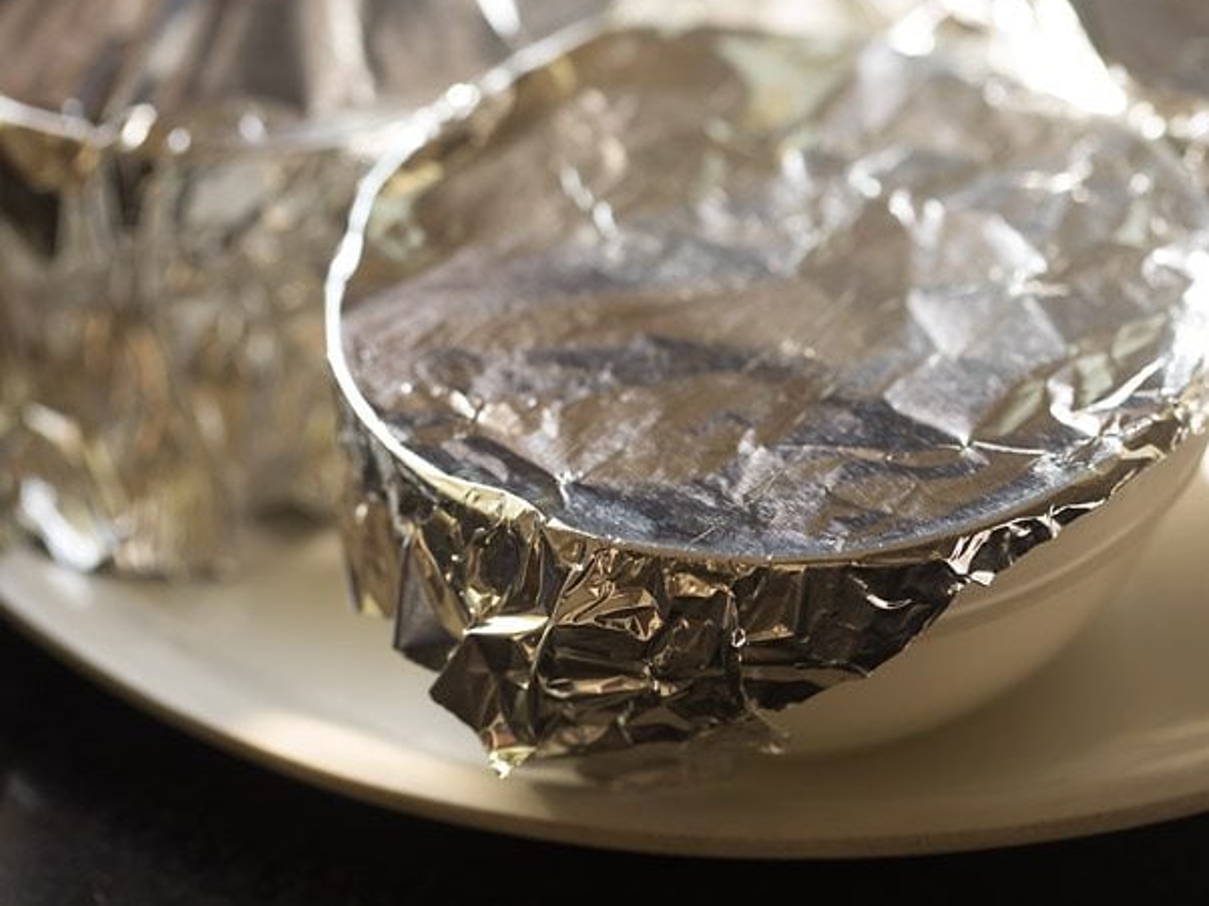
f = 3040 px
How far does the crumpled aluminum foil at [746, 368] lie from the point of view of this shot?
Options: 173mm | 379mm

379mm

